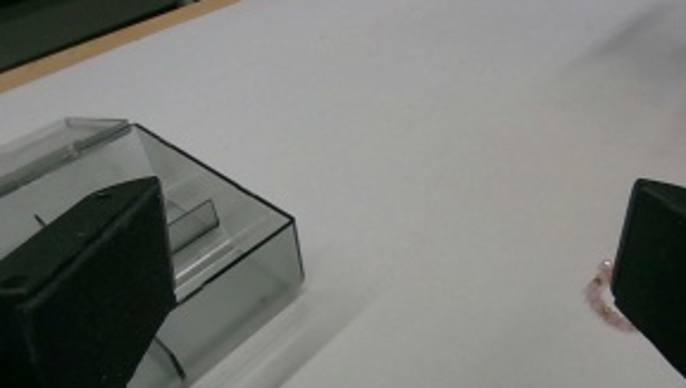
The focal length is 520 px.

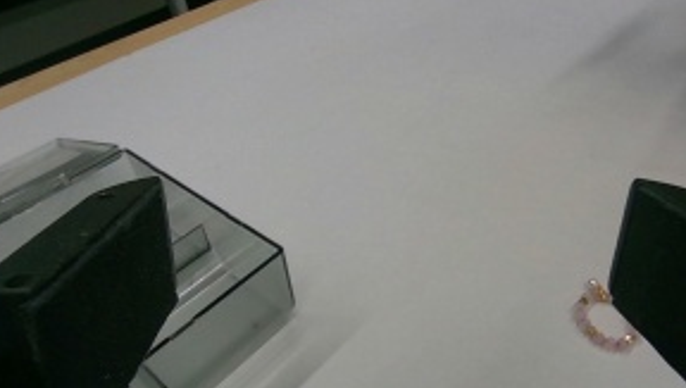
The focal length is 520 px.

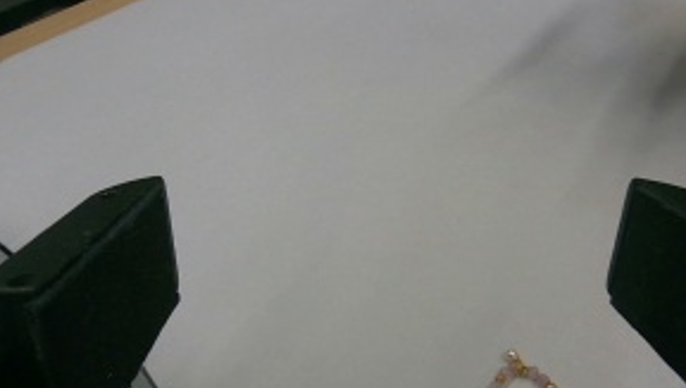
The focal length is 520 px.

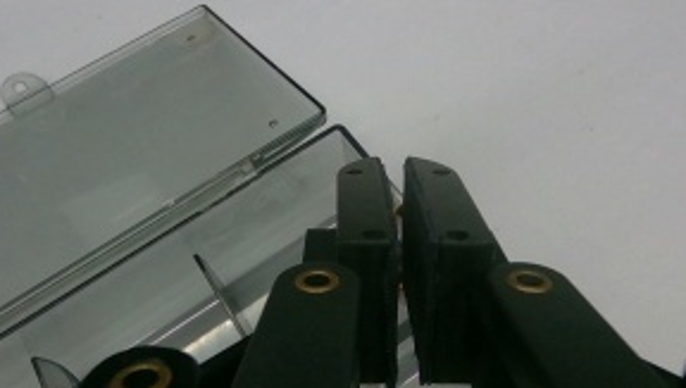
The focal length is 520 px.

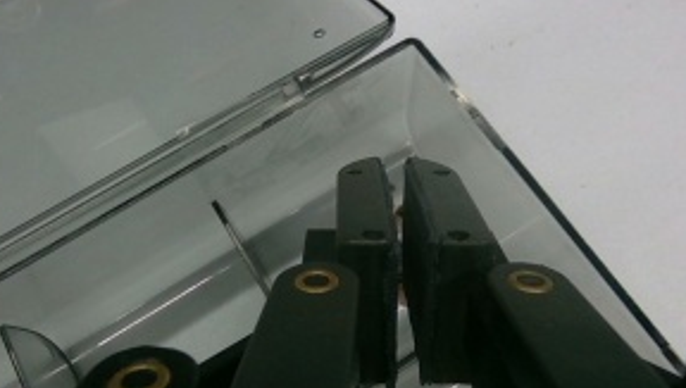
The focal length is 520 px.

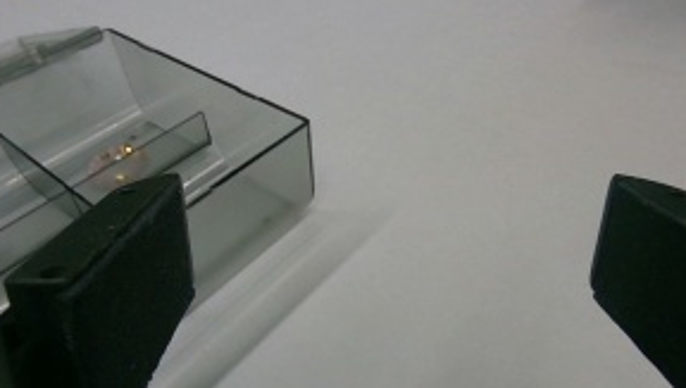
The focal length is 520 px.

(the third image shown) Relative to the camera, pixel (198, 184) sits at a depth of 295 mm.
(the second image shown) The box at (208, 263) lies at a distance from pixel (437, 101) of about 202 mm.
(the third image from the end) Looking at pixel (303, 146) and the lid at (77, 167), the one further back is the lid at (77, 167).
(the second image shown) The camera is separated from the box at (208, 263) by 248 mm.
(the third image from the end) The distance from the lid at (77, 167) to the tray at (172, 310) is 83 mm.
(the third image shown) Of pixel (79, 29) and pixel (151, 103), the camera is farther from pixel (79, 29).
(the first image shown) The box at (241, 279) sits 186 mm from the camera.
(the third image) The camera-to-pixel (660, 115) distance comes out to 306 mm.
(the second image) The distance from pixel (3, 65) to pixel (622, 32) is 1795 mm.
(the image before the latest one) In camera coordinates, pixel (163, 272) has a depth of 153 mm.
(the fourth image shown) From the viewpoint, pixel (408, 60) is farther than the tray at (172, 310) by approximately 51 mm.
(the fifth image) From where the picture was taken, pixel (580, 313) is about 68 mm away.
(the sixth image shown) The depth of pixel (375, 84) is 283 mm.
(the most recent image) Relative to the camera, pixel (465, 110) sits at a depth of 260 mm.
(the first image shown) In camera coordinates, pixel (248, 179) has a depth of 301 mm.
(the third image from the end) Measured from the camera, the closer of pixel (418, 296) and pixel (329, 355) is pixel (329, 355).
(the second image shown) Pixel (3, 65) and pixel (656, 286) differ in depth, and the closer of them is pixel (656, 286).
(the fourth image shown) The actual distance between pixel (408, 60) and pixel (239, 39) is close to 83 mm.
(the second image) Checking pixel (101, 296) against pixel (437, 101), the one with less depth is pixel (101, 296).
